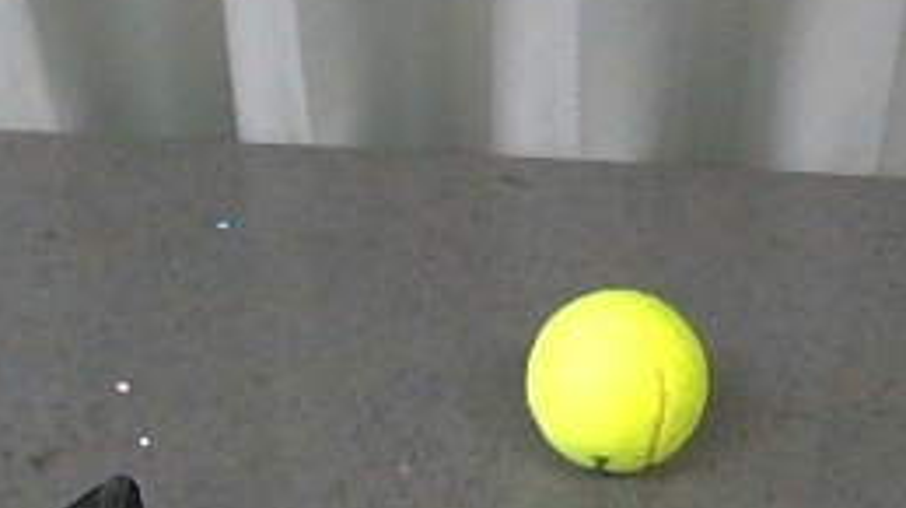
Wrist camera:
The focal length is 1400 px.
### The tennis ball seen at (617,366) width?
Approx. 6.7 cm

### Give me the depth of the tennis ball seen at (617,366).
Approx. 49.7 cm

